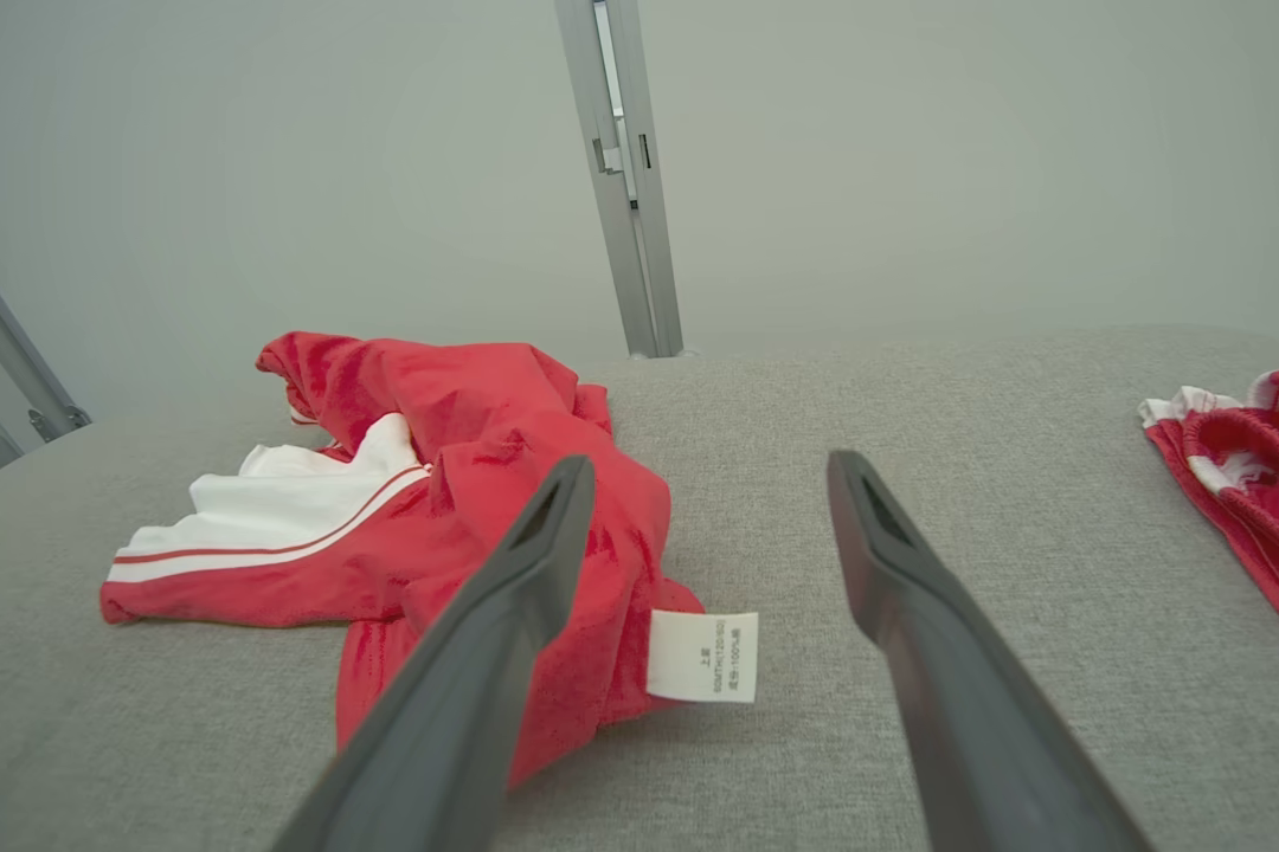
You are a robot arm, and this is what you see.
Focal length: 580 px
Question: Taking the garment at (344, 534) as the fixed target, in which direction, right or left, must the white care label travel within the frame?
Answer: left

Question: Is the white care label over 2 cm wide?
Answer: yes

Question: The garment at (344, 534) is fixed in place. Closer to the camera or farther from it: which way does the white care label have to go to reach it?
Answer: farther

